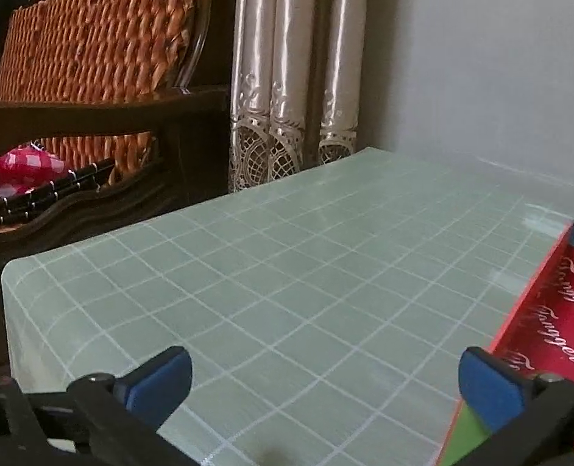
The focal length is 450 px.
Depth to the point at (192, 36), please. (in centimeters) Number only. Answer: 72.9
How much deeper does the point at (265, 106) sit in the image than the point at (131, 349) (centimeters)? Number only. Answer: 41.6
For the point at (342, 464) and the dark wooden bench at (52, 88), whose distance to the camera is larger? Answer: dark wooden bench at (52, 88)
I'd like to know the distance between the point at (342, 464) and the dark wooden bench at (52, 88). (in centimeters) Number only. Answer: 127.7
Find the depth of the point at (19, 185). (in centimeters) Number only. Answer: 77.0
